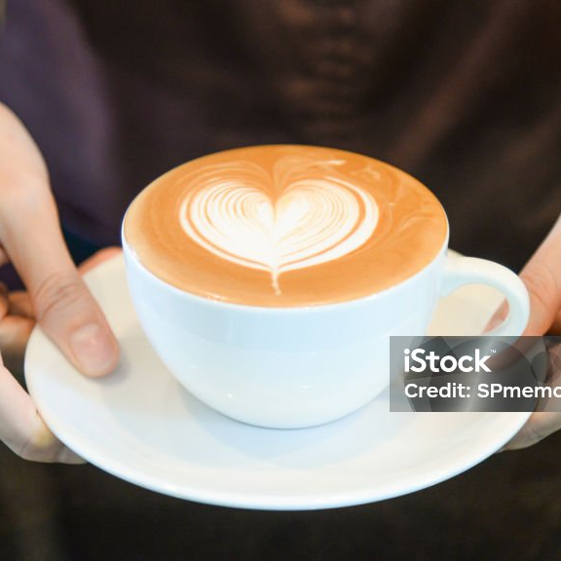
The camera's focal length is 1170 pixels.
The white saucer located at <238, 450> and point <378, 302> are 2.6 in apart.
The estimated depth of the white saucer located at <238, 450> from the camera is 14.2 in.
In this image, point <490, 116> is behind the white ceramic cup located at <302, 339> by roughly 5.6 in.
Of the coffee cup located at <284, 297> and point <299, 98>, the camera is closer to the coffee cup located at <284, 297>.
From the lens, point <475, 186> is about 19.1 in away.
The camera's distance to point <378, 302> comes out to 13.2 in.
